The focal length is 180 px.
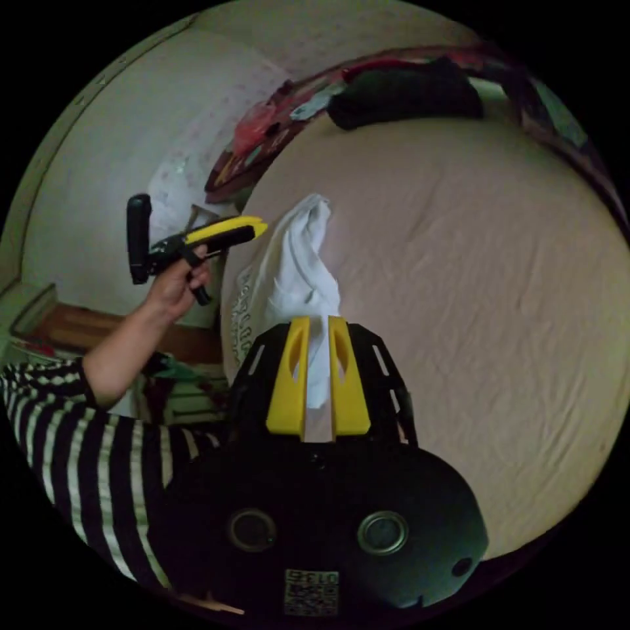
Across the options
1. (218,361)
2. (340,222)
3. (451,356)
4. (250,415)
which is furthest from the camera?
(218,361)

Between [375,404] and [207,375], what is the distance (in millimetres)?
1198

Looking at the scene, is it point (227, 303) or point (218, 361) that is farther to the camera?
point (218, 361)

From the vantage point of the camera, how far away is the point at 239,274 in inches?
16.59

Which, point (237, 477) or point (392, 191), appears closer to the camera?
point (237, 477)

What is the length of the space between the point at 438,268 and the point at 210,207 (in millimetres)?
1938

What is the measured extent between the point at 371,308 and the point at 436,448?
169 millimetres

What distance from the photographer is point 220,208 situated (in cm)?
142.6

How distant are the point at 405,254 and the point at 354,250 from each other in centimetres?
6.7

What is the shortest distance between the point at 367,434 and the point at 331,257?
0.231 m

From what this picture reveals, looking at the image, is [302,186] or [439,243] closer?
[439,243]

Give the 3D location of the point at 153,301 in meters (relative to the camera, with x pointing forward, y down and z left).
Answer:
(0.204, -0.027, 0.236)

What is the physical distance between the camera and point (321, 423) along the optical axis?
8.88 inches

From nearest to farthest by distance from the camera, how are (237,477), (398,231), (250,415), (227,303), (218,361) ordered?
(237,477), (250,415), (398,231), (227,303), (218,361)

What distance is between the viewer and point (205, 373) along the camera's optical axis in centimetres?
100.4

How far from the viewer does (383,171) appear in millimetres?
215

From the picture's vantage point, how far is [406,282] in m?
0.183

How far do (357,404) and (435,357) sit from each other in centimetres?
13.4

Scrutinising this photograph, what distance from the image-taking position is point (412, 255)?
181 mm

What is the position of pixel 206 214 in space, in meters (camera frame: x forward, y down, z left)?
(1.369, -0.982, 1.023)

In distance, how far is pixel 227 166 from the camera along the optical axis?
1126 millimetres

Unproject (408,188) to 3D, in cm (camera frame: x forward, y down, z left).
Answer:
(19.0, -17.6, -12.3)

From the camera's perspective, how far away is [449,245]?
6.16 inches
